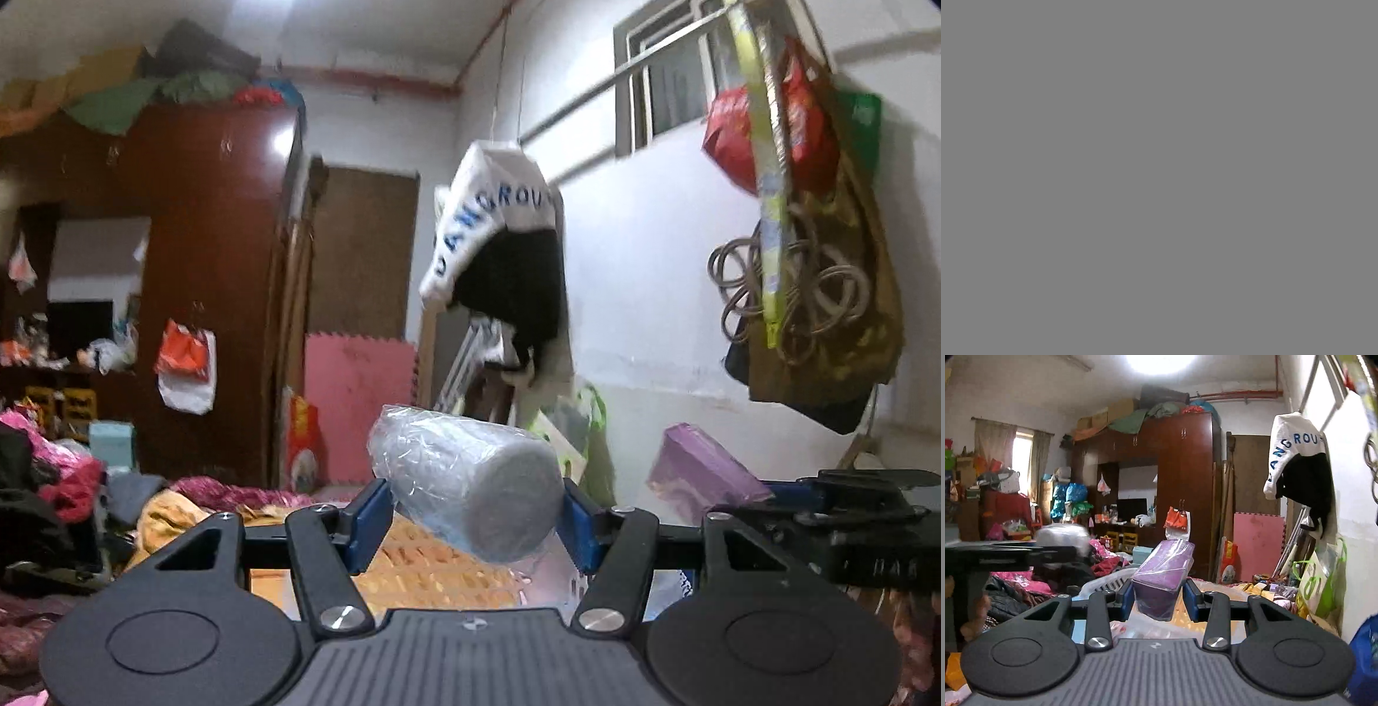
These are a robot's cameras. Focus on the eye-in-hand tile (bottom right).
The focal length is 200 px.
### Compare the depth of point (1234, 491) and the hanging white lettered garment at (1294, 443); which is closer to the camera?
The hanging white lettered garment at (1294, 443)

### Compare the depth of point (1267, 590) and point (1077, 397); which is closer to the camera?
Point (1267, 590)

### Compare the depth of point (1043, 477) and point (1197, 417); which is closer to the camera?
Point (1197, 417)

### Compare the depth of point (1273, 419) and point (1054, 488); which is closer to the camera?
Point (1273, 419)

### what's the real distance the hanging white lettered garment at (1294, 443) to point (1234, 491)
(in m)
1.74 m

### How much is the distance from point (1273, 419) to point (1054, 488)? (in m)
3.82 m

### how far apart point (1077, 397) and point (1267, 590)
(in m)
4.14 m

